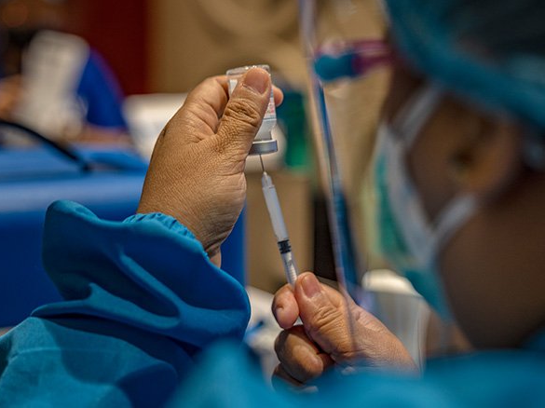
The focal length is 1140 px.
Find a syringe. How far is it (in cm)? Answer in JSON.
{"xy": [279, 226], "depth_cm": 54.5}
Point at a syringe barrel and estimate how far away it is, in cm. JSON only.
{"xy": [274, 208], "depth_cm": 54.7}
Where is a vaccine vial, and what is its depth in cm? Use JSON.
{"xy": [268, 118], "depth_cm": 50.8}
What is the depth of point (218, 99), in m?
0.52
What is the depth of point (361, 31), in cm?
44.6
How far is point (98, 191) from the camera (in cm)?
57.7
